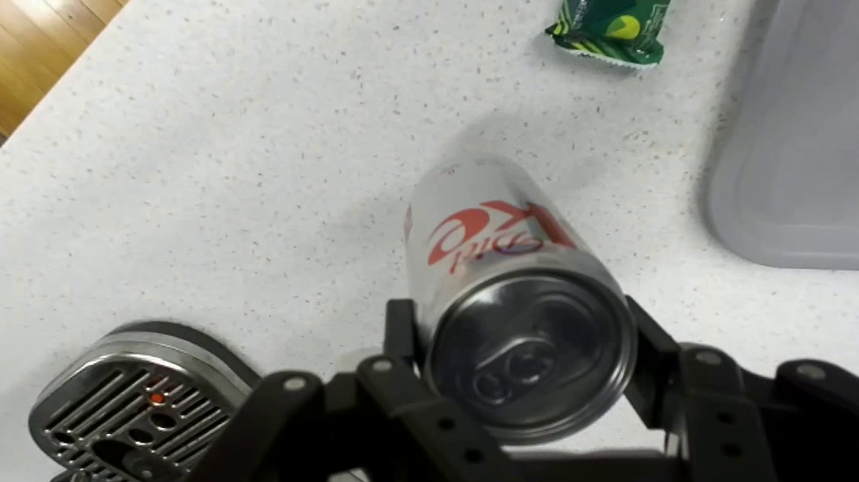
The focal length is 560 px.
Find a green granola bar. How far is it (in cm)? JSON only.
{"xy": [607, 29], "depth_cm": 25.1}
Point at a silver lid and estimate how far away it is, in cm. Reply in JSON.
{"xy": [533, 350], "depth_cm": 14.6}
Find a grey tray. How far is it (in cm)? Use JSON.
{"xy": [802, 176], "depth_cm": 30.6}
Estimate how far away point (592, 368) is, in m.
0.15
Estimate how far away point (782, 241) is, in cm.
32.1
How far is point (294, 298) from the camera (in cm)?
38.8
